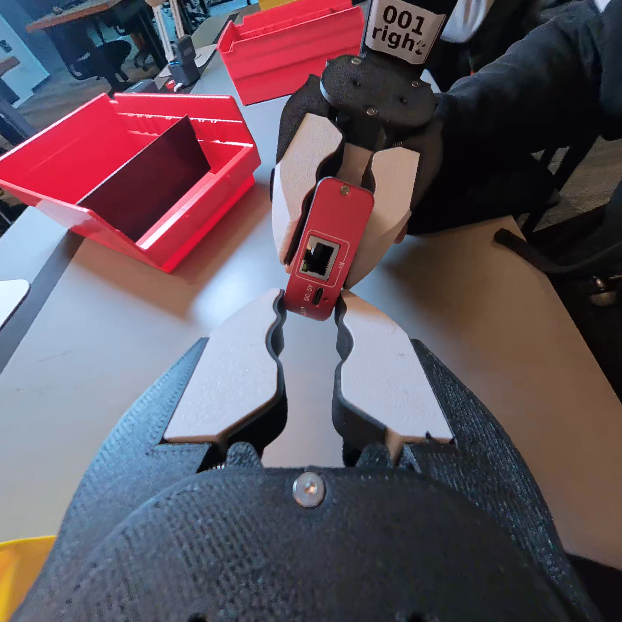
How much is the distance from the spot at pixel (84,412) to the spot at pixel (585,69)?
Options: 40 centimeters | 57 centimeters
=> 57 centimeters
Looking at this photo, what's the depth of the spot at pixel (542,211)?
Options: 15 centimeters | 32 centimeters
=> 32 centimeters
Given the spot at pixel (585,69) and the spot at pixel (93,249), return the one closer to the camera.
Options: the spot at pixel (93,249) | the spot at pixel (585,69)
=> the spot at pixel (585,69)
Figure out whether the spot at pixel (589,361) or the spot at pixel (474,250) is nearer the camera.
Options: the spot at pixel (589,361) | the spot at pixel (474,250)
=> the spot at pixel (589,361)
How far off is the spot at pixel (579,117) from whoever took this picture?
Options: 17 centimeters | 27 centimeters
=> 27 centimeters
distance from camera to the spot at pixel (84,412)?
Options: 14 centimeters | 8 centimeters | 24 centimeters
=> 24 centimeters
